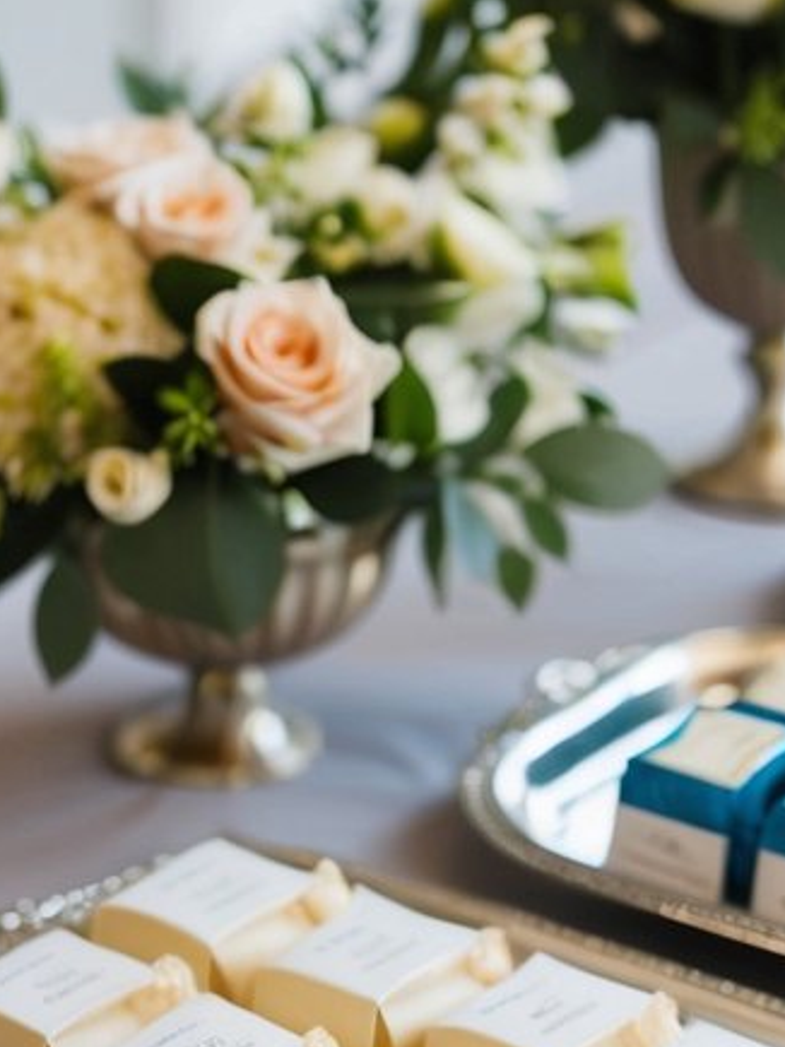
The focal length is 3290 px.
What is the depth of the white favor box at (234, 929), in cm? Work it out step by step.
Edges: (87, 933), (348, 883)
Real span ≈ 10.6 cm
Span in the image = √((348 - 87)² + (933 - 883)²) = 266 px
Distance = focal length × real span / span in the image = 3290 × 10.6 / 266 = 131.1 cm
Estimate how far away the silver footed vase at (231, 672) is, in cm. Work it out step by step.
Edges: (99, 595), (379, 595)
Real span ≈ 13.5 cm
Span in the image = 379 - 99 = 280 px
Distance = focal length × real span / span in the image = 3290 × 13.5 / 280 = 158.6 cm
